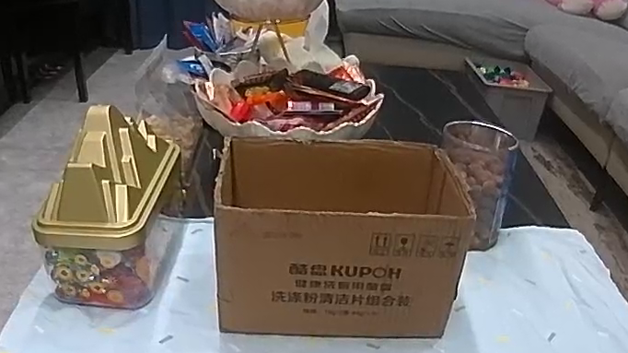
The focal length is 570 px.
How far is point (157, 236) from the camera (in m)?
0.629
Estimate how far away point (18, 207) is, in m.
1.563
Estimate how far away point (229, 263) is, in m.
0.516
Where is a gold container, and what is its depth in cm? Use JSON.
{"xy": [99, 227], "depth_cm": 55.2}
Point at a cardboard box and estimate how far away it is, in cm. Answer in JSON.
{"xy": [334, 239], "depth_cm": 49.1}
